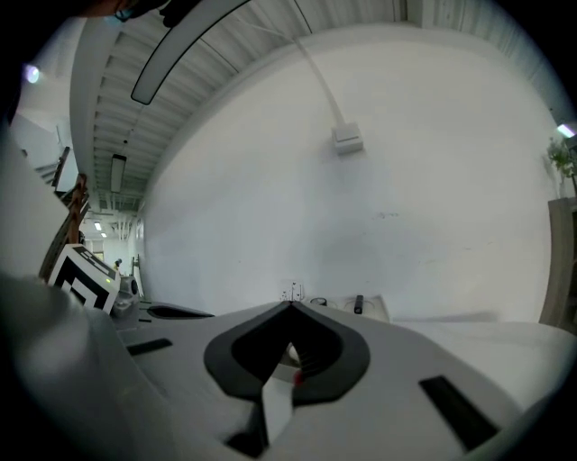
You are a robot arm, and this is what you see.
The range offset of the surface at x=291, y=247 beyond the surface at x=400, y=268 is 6.1 inches.
The range offset of the surface at x=193, y=204 beyond the surface at x=306, y=269 is 13.4 inches.
The range offset of the surface at x=198, y=203 beyond the surface at x=293, y=221 is 11.1 inches.
The straight-line distance between the surface at x=198, y=203 and the surface at x=291, y=247 is 27.0 inches.
The surface at x=193, y=204 lies at a distance from the surface at x=400, y=268 of about 43.4 inches.
